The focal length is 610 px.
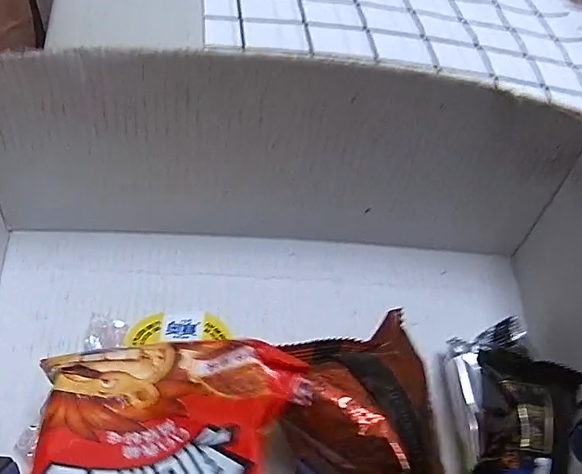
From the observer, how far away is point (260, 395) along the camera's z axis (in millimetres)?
182

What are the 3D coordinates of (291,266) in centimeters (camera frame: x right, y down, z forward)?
(0.0, 1.4, 29.9)

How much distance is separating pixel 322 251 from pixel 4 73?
172mm

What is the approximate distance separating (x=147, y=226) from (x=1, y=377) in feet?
0.330

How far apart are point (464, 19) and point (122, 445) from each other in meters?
0.455

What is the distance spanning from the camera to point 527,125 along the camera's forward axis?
9.97 inches

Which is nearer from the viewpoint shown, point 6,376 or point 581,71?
point 6,376

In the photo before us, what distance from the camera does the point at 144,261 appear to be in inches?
11.30

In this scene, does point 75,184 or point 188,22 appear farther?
point 188,22

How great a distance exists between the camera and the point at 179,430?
0.517 feet

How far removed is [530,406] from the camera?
217 millimetres

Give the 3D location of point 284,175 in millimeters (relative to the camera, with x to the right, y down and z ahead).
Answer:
(-2, -28, 274)

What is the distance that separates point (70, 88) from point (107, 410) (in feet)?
0.427

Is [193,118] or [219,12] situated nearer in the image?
[193,118]

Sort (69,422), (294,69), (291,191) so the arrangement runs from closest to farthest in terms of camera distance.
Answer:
(69,422) < (294,69) < (291,191)

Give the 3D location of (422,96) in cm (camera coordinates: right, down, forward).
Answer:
(5.5, -5.8, 24.5)

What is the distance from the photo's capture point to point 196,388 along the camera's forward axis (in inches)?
6.86

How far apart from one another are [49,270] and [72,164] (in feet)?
0.184

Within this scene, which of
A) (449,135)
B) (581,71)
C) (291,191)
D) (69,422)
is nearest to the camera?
(69,422)

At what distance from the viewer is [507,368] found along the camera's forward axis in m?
0.231

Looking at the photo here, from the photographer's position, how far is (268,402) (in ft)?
0.598

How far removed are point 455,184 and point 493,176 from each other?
0.062ft

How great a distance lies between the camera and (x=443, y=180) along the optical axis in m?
0.280
